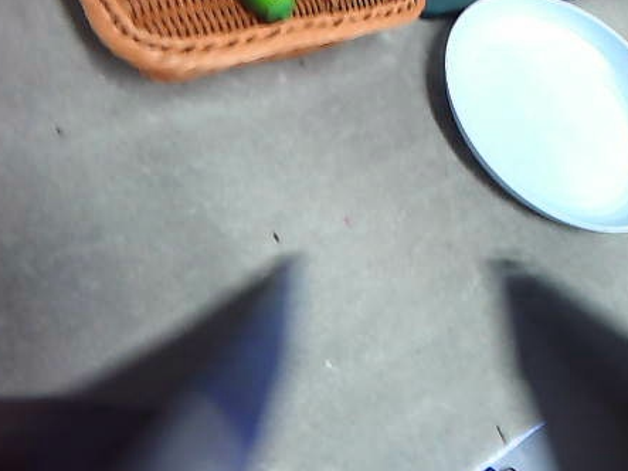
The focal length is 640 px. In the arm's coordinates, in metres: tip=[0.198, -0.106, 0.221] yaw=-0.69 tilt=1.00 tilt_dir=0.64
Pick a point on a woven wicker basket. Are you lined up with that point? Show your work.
Woven wicker basket: pixel (177, 50)
Spot straight below the gripper: (236, 465)
Offset right in the picture: about -0.060 m
Offset up in the picture: about 0.166 m
Picture right, in the arm's axes = (cos(yaw), sin(yaw)) = (cos(-0.69), sin(-0.69)) = (0.771, -0.637)
Picture up, in the arm's axes = (-sin(yaw), cos(yaw)) = (0.637, 0.771)
Move = offset right * picture right + offset up * picture up = -0.060 * (0.771, -0.637) + 0.166 * (0.637, 0.771) = (0.059, 0.166) m
New position = tip + move = (0.198, -0.106) + (0.059, 0.166) = (0.257, 0.060) m
Distance to move = sqrt(0.059^2 + 0.166^2) = 0.176 m
Lined up (within 0.02 m)? 0.176 >= 0.02, so no
